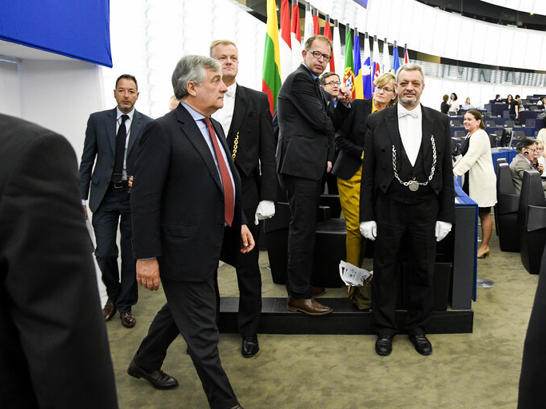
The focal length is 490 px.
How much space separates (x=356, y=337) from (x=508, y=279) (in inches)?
74.3

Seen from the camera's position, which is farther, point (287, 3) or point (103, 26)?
point (287, 3)

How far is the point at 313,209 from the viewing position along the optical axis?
10.2ft

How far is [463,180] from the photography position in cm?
543

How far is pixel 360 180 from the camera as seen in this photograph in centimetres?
324

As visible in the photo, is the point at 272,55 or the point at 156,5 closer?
the point at 156,5

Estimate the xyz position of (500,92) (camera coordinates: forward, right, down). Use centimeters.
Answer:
(2627, 1218, -600)

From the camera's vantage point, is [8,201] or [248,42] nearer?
[8,201]

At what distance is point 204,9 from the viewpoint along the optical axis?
5.68 metres

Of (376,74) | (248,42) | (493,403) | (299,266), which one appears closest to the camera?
(493,403)

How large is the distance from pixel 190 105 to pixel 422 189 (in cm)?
141

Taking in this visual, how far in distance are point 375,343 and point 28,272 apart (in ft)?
8.40

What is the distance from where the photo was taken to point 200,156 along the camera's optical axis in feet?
6.75

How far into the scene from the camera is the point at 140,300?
12.5ft

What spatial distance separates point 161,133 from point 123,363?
150 cm

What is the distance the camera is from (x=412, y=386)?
8.21ft

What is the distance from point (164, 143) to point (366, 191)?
1.35m

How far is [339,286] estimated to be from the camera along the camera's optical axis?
3.93m

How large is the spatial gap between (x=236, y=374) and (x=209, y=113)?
142 cm

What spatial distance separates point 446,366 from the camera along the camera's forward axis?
2.70 meters

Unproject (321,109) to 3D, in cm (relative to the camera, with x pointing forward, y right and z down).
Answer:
(301, 30, -58)

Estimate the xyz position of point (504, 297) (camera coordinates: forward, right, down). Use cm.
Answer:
(379, 178, 72)

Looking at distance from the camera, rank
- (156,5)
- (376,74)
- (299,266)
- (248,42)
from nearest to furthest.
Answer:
(299,266)
(156,5)
(248,42)
(376,74)
